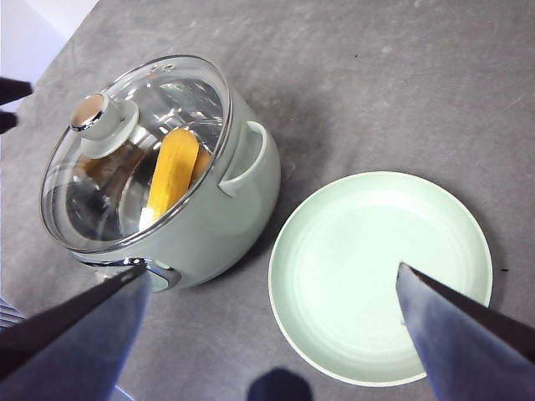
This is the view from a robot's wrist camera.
| the plate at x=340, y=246 horizontal side vs hand | right |
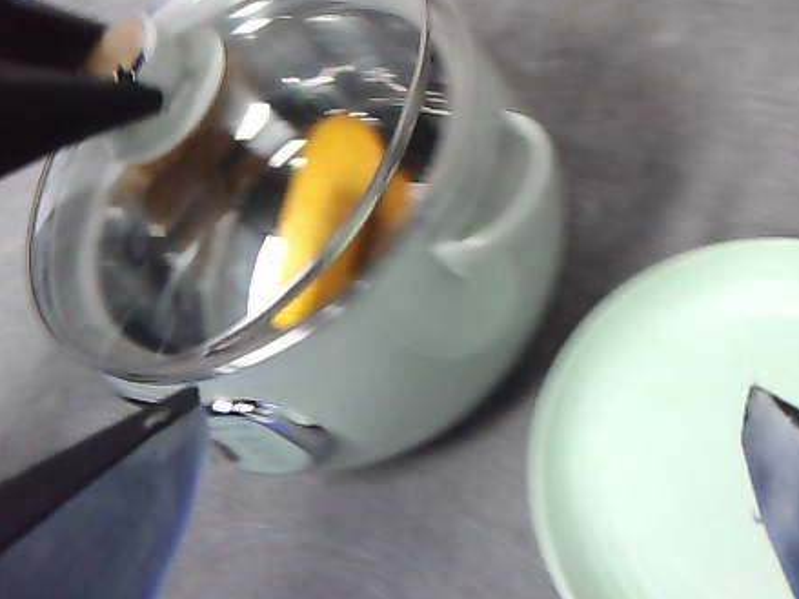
| the plate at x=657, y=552 horizontal side vs hand | right |
